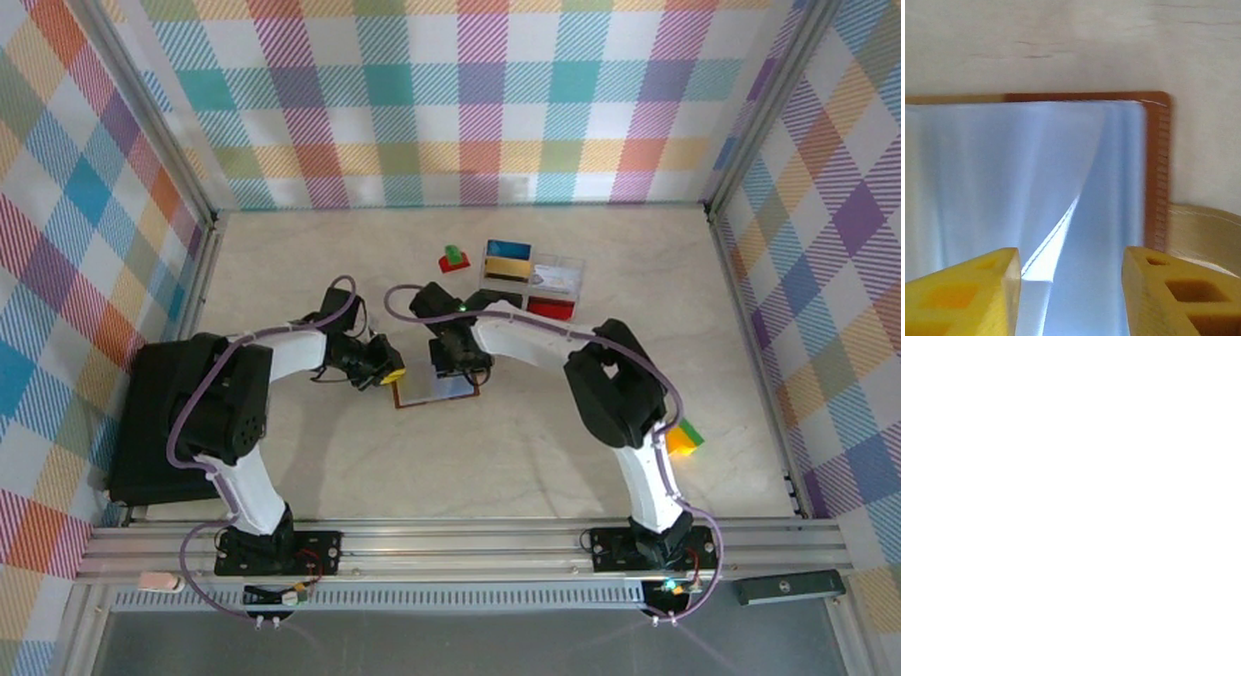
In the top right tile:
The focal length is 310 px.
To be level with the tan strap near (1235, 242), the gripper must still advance 1 centimeter.
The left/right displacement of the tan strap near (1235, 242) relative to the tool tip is 5 centimeters right.
